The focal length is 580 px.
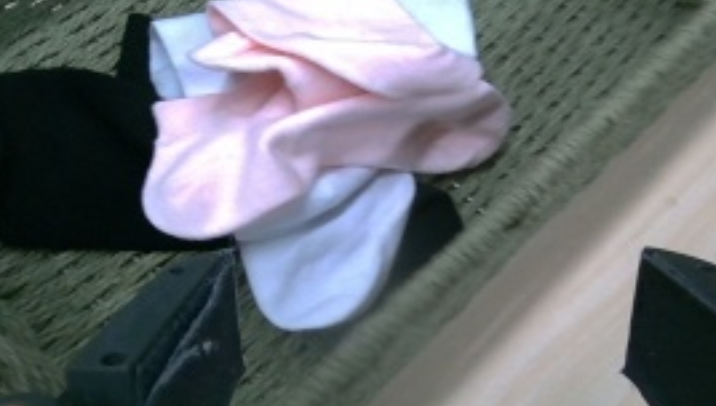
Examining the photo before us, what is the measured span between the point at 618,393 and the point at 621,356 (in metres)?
0.02

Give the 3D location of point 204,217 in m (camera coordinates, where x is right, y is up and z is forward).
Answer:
(-0.054, -0.006, 0.208)

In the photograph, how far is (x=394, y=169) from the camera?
0.26 metres

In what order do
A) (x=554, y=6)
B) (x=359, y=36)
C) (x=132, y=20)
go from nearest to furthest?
(x=359, y=36) → (x=132, y=20) → (x=554, y=6)

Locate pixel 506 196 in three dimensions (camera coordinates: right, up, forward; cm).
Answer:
(3.9, 0.2, 15.0)

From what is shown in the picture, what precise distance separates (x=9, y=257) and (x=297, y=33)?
156 millimetres

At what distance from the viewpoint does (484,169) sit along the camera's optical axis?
0.925ft

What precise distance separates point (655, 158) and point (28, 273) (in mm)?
303

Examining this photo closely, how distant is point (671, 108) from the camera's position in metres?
0.31

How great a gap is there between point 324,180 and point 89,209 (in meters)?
0.11

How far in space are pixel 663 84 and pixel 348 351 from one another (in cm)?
13.3

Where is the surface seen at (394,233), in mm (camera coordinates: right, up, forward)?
(15, -13, 239)

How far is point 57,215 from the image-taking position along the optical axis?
0.25 metres

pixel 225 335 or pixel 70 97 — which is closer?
pixel 225 335

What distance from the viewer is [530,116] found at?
0.30 metres

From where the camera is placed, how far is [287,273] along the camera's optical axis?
22.6cm

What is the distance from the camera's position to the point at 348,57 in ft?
0.72

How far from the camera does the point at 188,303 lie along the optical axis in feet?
0.27

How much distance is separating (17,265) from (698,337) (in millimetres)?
259

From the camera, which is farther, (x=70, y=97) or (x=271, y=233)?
(x=70, y=97)

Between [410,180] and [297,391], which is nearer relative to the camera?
[297,391]

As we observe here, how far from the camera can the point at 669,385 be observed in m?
0.09

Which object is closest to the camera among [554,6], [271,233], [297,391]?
[297,391]
